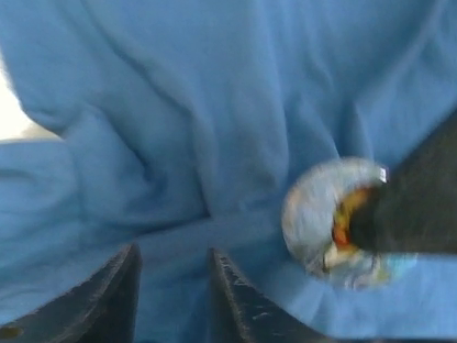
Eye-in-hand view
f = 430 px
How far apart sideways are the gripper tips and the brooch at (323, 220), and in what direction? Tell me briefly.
Close to 4.9 centimeters right.
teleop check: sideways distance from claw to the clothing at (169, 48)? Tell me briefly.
It comes to 0.5 centimeters left.
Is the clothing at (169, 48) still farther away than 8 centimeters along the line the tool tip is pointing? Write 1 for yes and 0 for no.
1
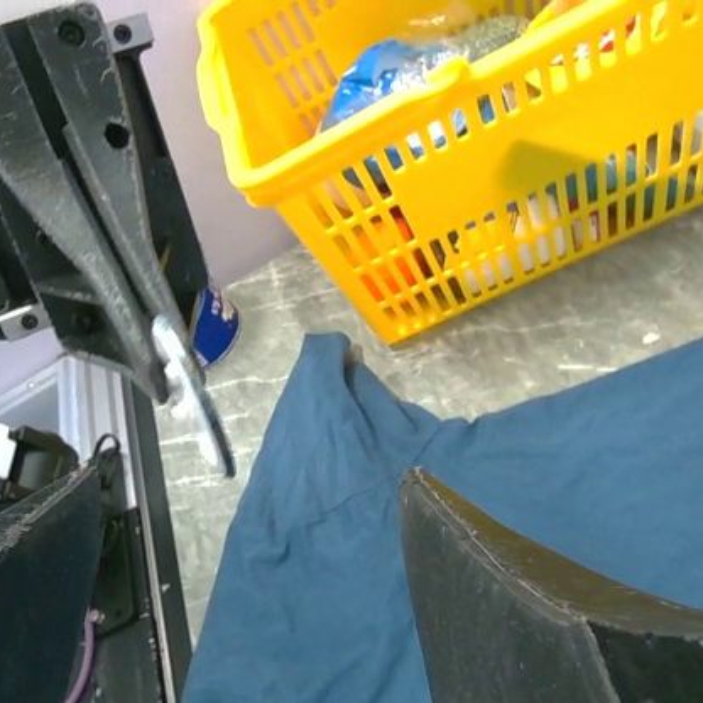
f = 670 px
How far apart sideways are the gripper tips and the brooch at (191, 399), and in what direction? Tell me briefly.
Close to 1.5 centimeters left.
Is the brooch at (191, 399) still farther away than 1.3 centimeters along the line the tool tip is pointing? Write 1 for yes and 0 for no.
1
